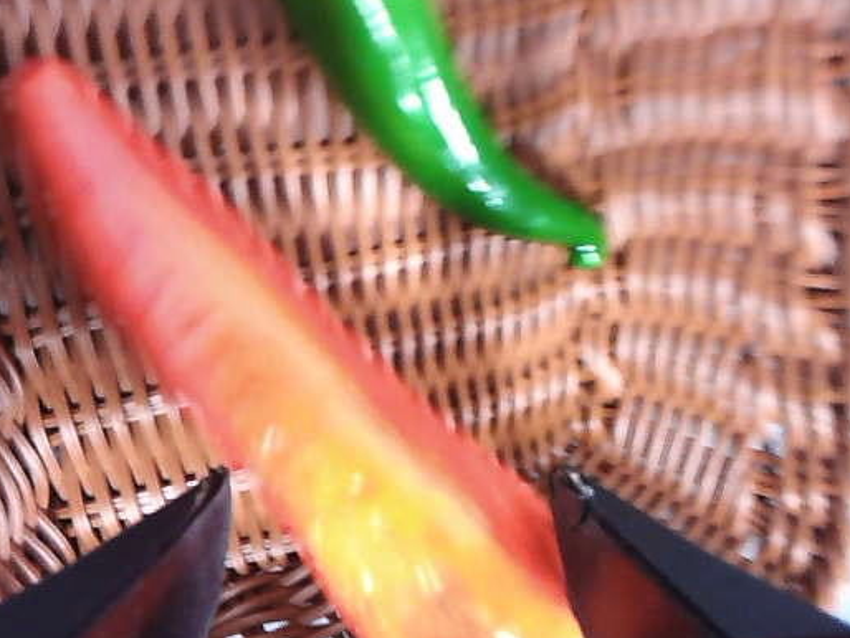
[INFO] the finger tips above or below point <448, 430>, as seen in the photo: Below.
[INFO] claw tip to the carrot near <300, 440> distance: 22 mm.
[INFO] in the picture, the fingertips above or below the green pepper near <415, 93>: Below.
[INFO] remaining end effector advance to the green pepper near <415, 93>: 43 mm.
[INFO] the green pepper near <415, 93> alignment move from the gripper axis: Right: 3 mm, then up: 65 mm.
